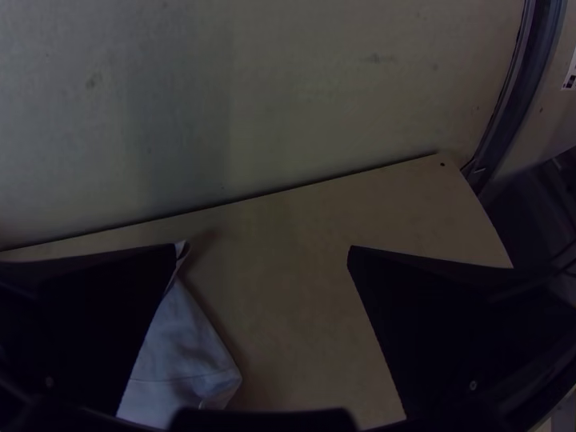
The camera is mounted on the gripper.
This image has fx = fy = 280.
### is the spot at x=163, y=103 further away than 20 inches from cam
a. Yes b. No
b

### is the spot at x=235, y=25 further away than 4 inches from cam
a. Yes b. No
a

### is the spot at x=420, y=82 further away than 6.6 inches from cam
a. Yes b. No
a

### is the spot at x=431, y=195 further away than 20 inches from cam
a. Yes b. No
b

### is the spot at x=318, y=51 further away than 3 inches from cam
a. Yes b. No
a

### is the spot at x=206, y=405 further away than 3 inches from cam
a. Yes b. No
a

